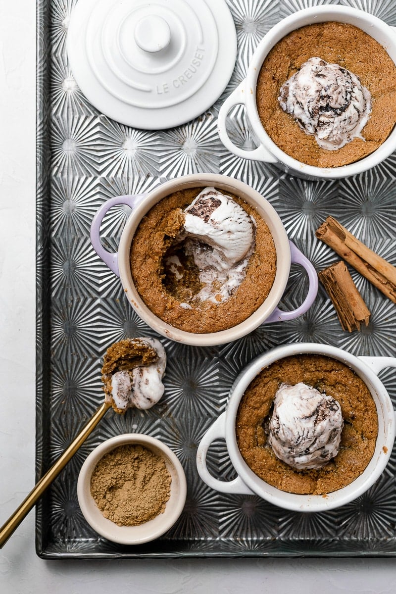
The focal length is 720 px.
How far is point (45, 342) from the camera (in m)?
0.468
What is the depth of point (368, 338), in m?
0.469
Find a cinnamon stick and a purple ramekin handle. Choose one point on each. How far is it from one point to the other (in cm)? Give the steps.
Cinnamon stick: pixel (345, 296), depth ≈ 46.0 cm
Purple ramekin handle: pixel (311, 290), depth ≈ 43.1 cm
Gap in the image plane ≈ 2.6 cm
Depth gap = 46.0 - 43.1 = 2.9 cm
Distance = √(gap in the image plane² + depth gap²) = √(2.6² + 2.9²) = 3.9 cm
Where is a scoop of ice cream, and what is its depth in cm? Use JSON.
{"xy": [216, 244], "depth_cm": 42.7}
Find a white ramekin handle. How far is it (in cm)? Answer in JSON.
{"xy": [203, 469], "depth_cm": 42.2}
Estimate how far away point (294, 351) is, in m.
0.424
